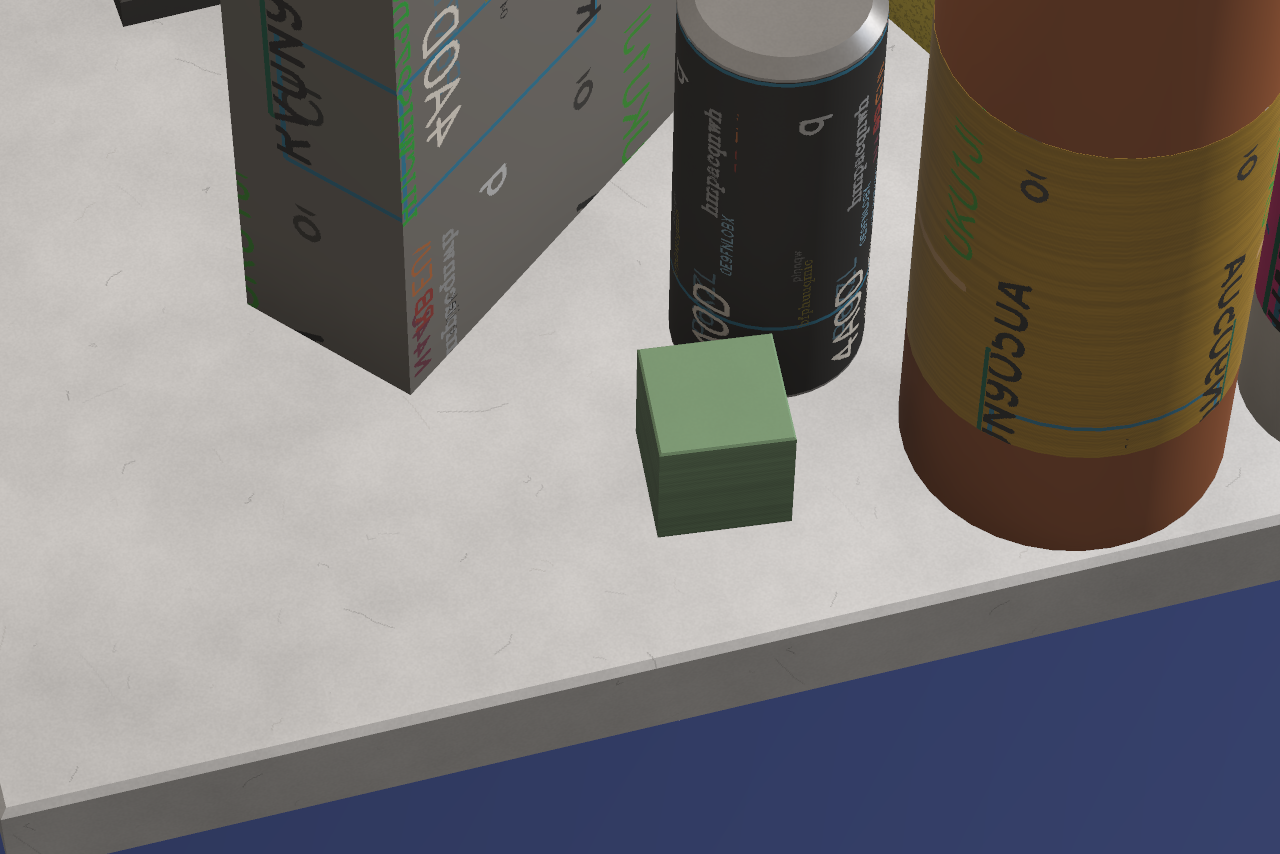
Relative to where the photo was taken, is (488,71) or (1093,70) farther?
(488,71)

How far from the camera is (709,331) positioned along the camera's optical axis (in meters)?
1.200

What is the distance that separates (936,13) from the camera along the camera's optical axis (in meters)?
1.087

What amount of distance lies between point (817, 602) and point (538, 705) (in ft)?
0.255

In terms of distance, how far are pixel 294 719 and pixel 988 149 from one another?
232 mm

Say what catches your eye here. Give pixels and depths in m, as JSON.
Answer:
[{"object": "can", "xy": [776, 176], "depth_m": 1.143}]

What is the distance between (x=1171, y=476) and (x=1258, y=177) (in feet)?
0.351

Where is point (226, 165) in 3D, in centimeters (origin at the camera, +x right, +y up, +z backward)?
(-11.6, 7.3, -126.9)

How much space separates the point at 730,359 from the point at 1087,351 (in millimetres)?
105

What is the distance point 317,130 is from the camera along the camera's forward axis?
1156 mm

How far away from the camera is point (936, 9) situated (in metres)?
1.087

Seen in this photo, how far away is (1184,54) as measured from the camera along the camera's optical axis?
3.413ft

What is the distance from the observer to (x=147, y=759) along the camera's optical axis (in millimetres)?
1145

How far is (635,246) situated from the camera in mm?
1252

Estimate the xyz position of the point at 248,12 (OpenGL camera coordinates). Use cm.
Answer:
(-9.8, 10.4, -113.8)

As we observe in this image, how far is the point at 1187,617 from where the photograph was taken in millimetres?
1949

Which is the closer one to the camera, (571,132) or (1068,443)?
(1068,443)

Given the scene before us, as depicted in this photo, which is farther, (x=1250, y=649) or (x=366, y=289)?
(x=1250, y=649)
